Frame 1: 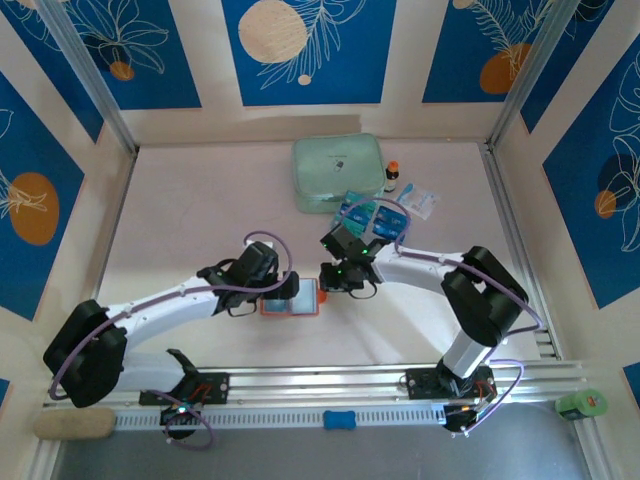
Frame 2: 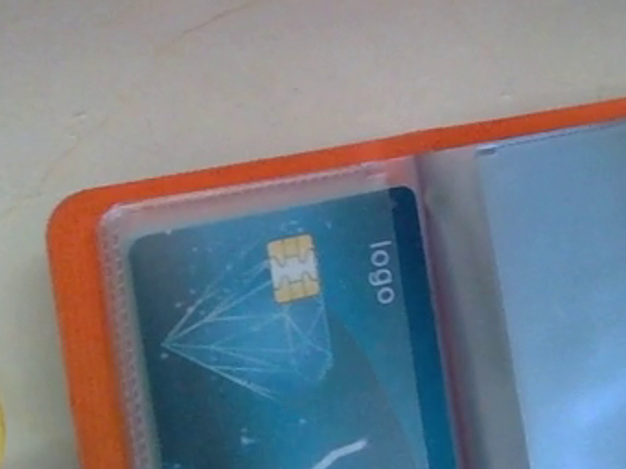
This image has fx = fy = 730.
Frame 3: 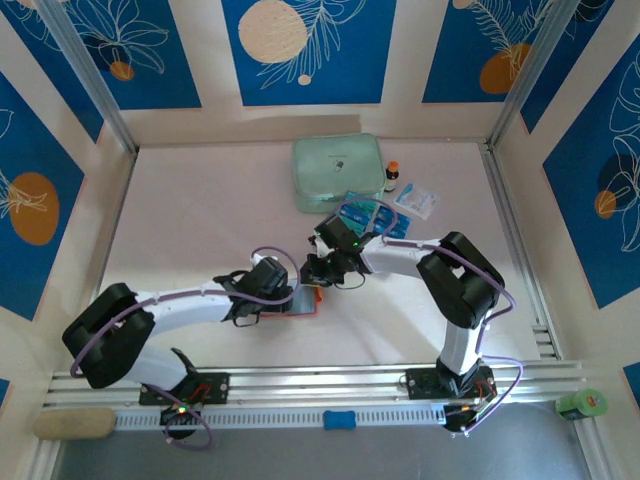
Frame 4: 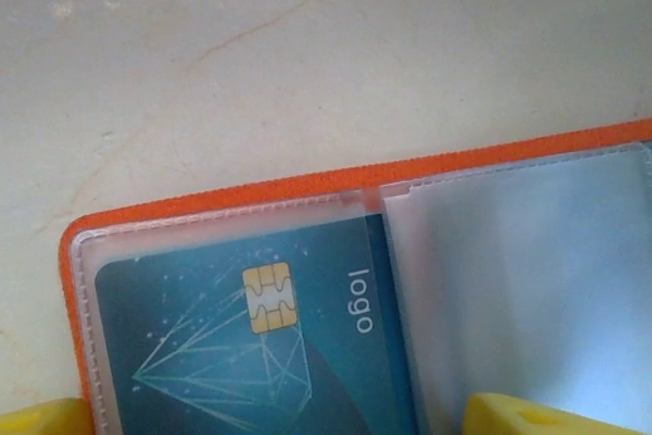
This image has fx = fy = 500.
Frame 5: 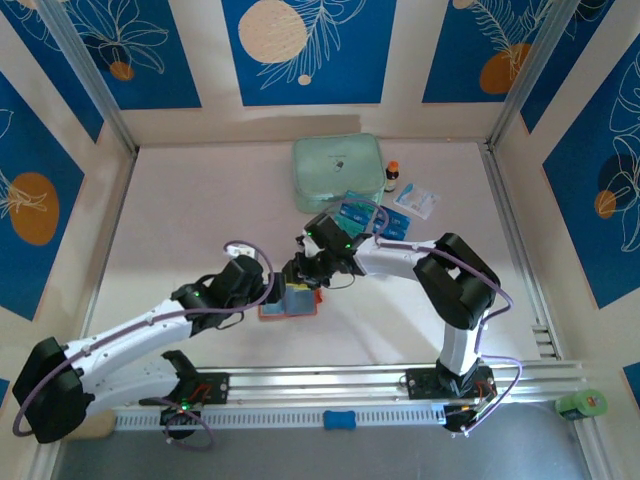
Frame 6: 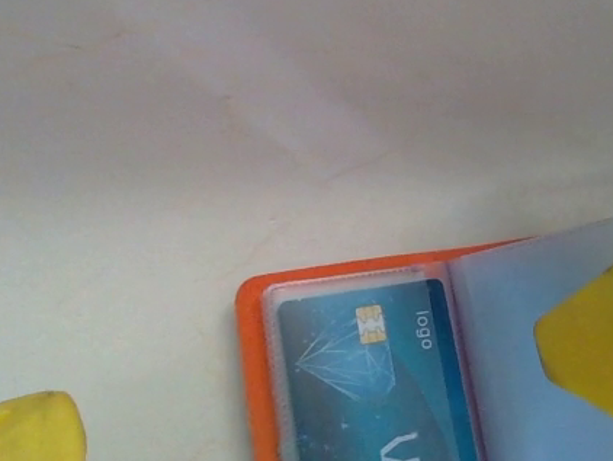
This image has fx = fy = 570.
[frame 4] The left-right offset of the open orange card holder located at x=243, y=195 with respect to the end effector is 6 millimetres left.
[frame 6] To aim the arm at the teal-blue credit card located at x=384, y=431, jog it 6 millimetres right and 62 millimetres down.
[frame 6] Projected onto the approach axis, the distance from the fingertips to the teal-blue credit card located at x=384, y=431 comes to 55 millimetres.
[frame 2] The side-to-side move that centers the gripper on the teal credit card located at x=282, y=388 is 11 millimetres left.
